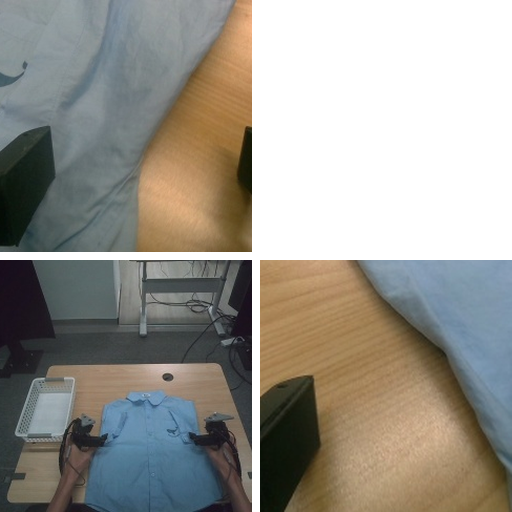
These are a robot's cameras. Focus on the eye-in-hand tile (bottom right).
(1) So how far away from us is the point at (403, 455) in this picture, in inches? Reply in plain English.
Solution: I'd say 4.1 inches.
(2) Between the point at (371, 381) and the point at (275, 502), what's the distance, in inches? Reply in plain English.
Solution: My estimate is 2.2 inches.
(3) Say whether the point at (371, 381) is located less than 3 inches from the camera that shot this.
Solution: no
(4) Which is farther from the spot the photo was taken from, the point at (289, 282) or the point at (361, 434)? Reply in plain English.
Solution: The point at (289, 282), by depth.
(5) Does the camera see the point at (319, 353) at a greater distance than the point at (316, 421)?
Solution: yes
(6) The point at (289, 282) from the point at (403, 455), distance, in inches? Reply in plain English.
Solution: Estimated: 3.7 inches.
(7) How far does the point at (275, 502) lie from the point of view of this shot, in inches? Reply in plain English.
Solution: Around 2.7 inches.
